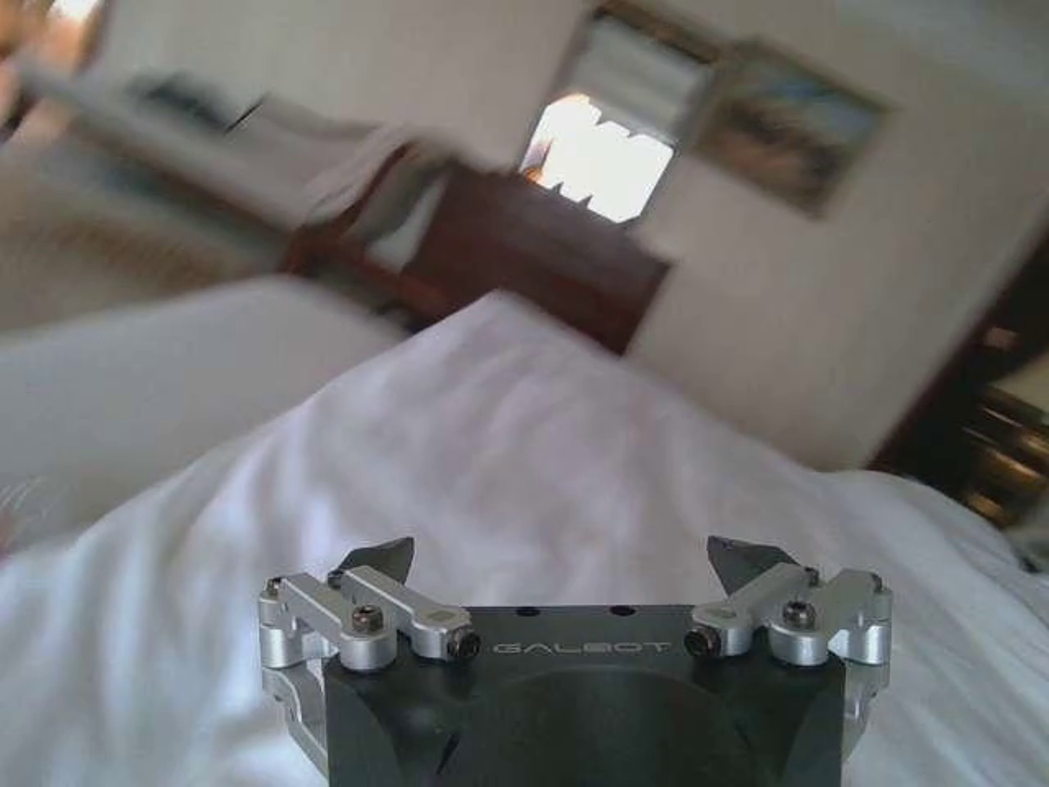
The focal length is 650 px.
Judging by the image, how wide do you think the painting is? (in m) 0.80 m
